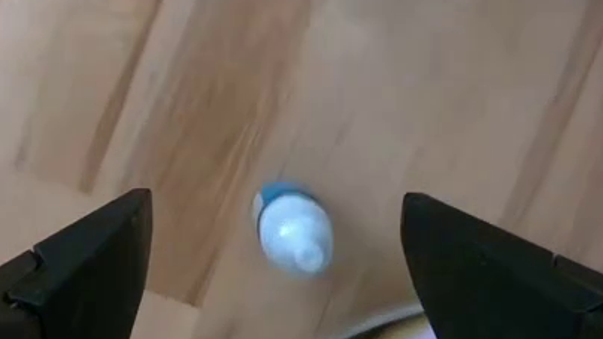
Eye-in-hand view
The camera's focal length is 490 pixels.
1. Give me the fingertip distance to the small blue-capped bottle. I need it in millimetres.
2 millimeters
